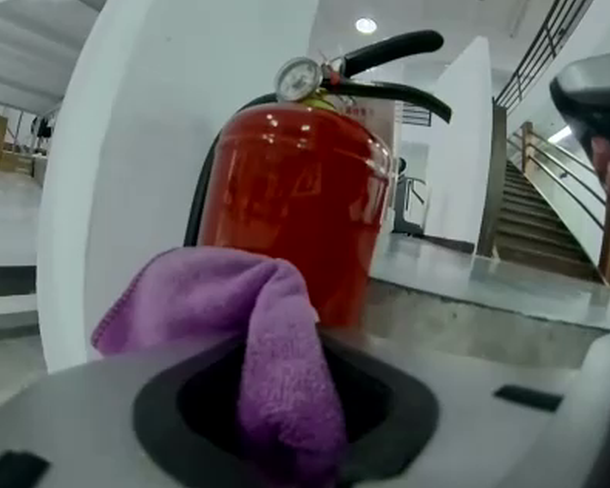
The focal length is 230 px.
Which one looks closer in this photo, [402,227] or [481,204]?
[481,204]

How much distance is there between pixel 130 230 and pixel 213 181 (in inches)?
3.19

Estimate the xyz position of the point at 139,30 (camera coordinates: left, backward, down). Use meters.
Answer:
(0.116, -0.098, -0.149)

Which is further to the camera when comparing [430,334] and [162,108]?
[430,334]

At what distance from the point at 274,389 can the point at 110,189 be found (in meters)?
0.159

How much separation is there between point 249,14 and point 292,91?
0.536 feet

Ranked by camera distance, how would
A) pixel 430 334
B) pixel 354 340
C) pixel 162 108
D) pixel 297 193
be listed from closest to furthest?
pixel 354 340
pixel 297 193
pixel 162 108
pixel 430 334

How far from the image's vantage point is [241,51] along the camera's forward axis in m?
0.192

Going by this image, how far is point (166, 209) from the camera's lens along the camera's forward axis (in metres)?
0.174

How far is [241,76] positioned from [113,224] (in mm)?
197

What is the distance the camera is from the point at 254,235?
0.124 metres

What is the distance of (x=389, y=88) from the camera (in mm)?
133

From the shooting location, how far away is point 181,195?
0.185m

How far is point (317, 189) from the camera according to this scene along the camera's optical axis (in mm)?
116

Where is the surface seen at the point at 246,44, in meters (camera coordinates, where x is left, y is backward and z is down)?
(0.061, -0.193, -0.217)

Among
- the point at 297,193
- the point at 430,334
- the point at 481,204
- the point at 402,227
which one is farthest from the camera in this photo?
the point at 402,227

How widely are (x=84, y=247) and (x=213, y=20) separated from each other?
0.744 ft

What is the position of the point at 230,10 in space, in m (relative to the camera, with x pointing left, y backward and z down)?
(0.070, -0.156, -0.233)

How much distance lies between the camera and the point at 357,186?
4.77 inches

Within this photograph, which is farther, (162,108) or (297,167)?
(162,108)

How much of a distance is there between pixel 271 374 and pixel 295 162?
95 millimetres

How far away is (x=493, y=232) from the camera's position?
62.68 inches

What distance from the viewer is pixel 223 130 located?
135 millimetres
